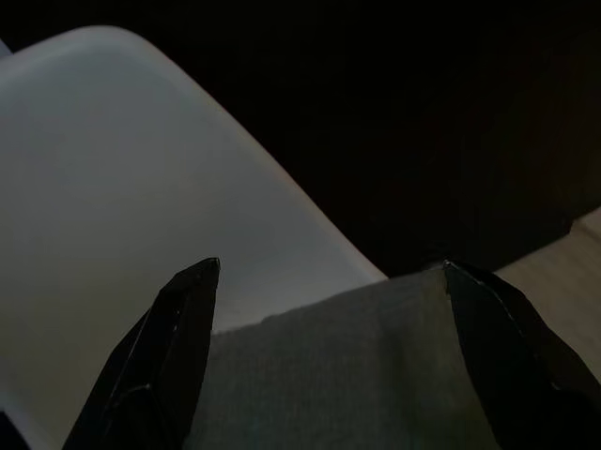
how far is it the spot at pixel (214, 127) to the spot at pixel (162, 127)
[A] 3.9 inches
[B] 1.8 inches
B
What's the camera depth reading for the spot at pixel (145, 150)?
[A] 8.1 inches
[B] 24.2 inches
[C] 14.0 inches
C
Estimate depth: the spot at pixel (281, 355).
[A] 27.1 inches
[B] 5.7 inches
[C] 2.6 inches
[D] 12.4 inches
D
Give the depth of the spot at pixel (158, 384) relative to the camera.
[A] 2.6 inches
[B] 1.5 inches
A
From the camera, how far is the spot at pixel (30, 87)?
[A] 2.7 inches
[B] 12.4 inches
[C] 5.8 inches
B
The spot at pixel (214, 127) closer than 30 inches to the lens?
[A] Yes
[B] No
A
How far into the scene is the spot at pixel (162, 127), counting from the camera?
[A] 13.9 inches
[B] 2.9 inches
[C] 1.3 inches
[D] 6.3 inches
A
